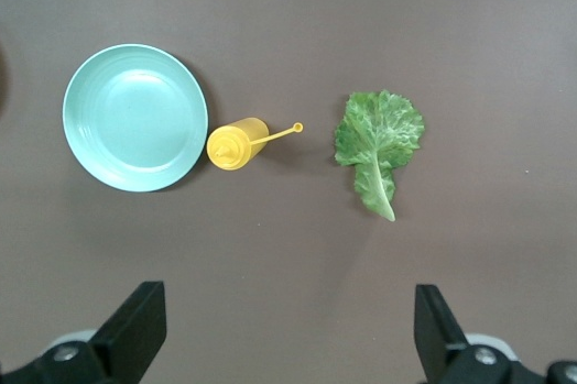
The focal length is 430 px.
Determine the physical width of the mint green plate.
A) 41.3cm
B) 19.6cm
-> B
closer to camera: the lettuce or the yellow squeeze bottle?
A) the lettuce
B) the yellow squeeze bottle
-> B
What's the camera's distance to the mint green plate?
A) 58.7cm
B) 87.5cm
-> A
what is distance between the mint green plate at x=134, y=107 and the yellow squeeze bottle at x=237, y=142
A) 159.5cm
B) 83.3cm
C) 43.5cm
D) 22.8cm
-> D
